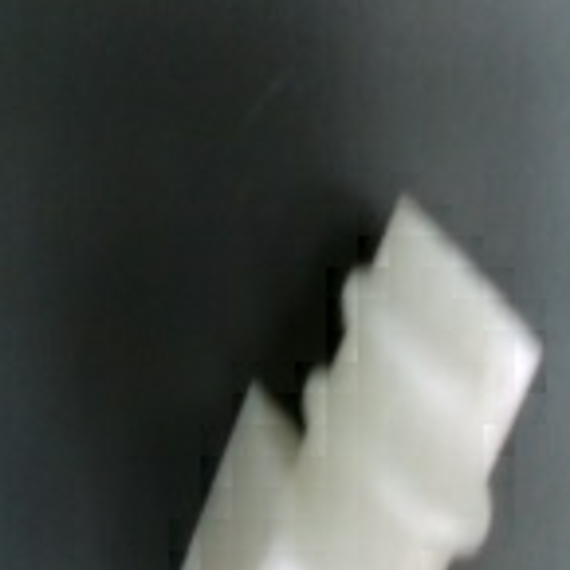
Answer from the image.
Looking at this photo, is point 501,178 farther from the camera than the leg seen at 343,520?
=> Yes.
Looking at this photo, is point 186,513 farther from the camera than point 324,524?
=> Yes.
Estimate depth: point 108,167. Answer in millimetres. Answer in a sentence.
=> The photo places point 108,167 at a depth of 88 millimetres.
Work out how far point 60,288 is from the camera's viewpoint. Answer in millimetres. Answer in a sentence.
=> The depth at point 60,288 is 90 millimetres.
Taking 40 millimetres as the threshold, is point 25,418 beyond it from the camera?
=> Yes.
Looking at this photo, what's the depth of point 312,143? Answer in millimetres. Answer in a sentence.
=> From where the picture was taken, point 312,143 is about 92 millimetres away.
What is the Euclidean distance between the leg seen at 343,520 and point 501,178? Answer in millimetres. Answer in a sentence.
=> The real-world distance between the leg seen at 343,520 and point 501,178 is approximately 42 millimetres.
